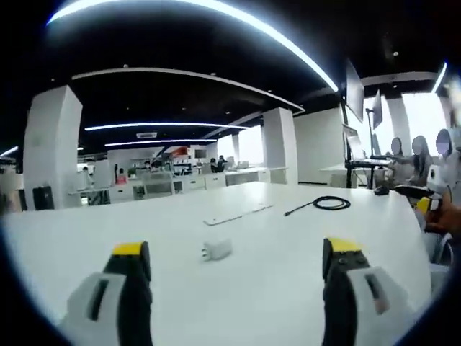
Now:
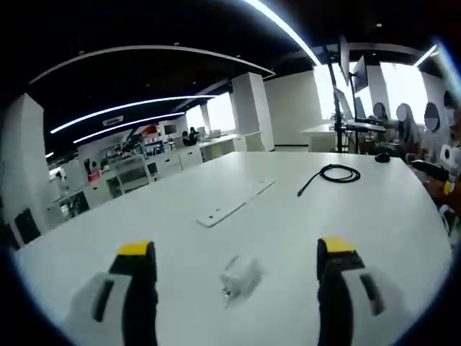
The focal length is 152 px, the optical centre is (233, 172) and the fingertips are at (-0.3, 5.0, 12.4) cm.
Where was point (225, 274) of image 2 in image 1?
[206, 241]
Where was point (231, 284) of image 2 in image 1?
[208, 247]
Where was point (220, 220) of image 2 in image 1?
[220, 223]
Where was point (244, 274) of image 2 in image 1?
[218, 244]
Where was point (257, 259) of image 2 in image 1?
[231, 241]
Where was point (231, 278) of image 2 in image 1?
[208, 244]
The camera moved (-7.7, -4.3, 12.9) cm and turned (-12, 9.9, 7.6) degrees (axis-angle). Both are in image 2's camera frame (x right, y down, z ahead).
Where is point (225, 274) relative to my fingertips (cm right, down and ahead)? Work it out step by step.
Same point in image 1: (206, 241)
Lens distortion: too large to triangulate
Depth: about 16.2 cm
Right of the camera: about -1.0 cm
Down from the camera: about 13.1 cm
From the fingertips = (right, down, depth) - fingertips = (-1.0, 13.1, 16.2) - (-0.3, 5.0, 12.4) = (-0.7, 8.1, 3.8) cm
Between the fingers? no
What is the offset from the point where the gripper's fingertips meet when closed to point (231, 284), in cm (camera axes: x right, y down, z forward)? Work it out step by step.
Same point in image 1: (208, 247)
Lens distortion: too large to triangulate
Depth: about 15.1 cm
Right of the camera: about -0.2 cm
Down from the camera: about 13.9 cm
From the fingertips = (right, down, depth) - fingertips = (-0.2, 13.9, 15.1) - (-0.3, 5.0, 12.4) = (0.1, 8.9, 2.7) cm
Between the fingers? no
